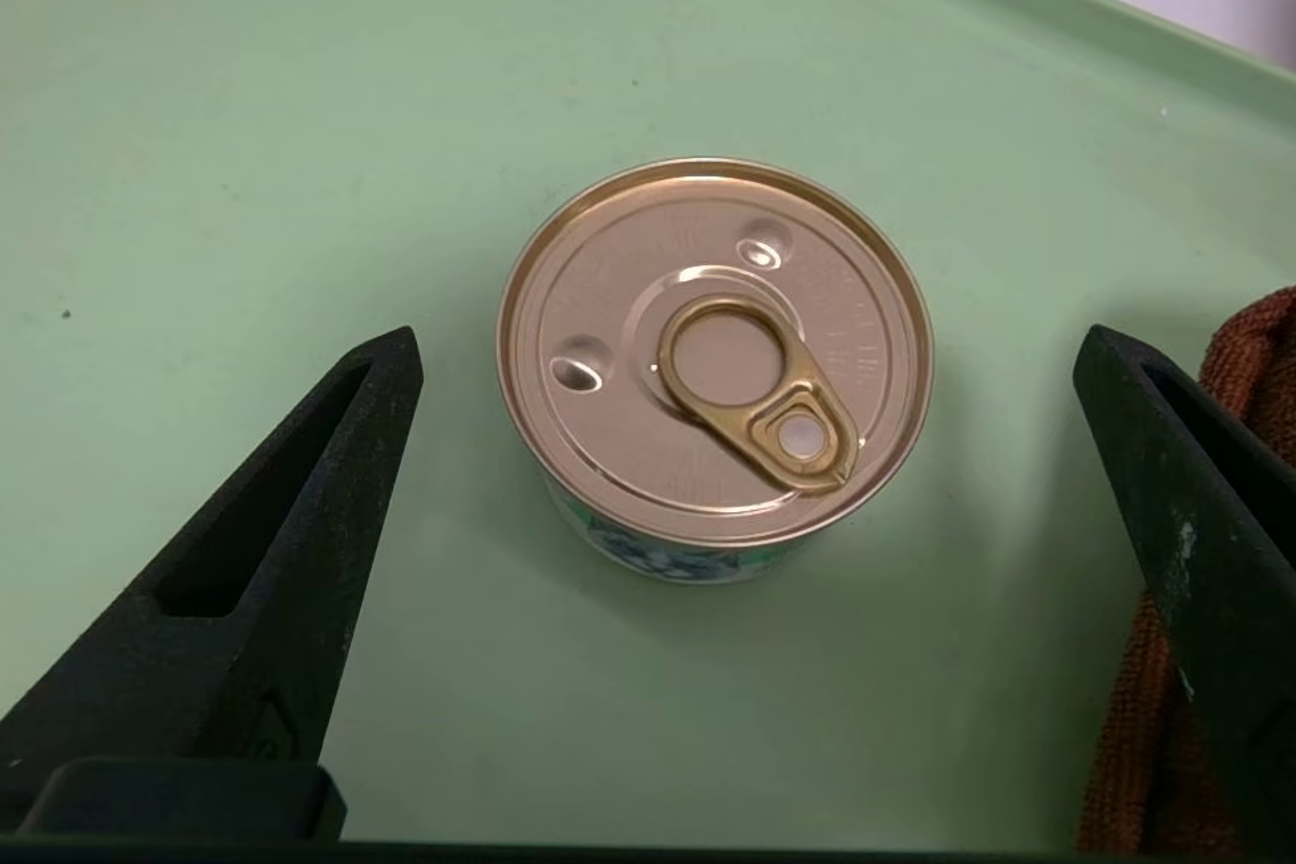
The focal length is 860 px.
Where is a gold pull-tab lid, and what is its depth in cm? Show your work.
Position in the image: (790, 430)
Edges: (674, 313), (853, 466)
Apparent size = sqrt((853 - 674)**2 + (466 - 313)**2) = 235 px
Real size ~ 3.6 cm
Depth = focal length * real size / apparent size = 860 * 3.6 / 235 = 13.2 cm
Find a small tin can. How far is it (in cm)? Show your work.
Position in the image: (720, 348)
Edges: (595, 184), (826, 525)
Apparent size = sqrt((826 - 595)**2 + (525 - 184)**2) = 412 px
Real size ~ 6.6 cm
Depth = focal length * real size / apparent size = 860 * 6.6 / 412 = 13.8 cm
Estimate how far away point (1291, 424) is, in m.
0.121
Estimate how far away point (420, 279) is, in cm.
17.5
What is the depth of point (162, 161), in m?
0.185
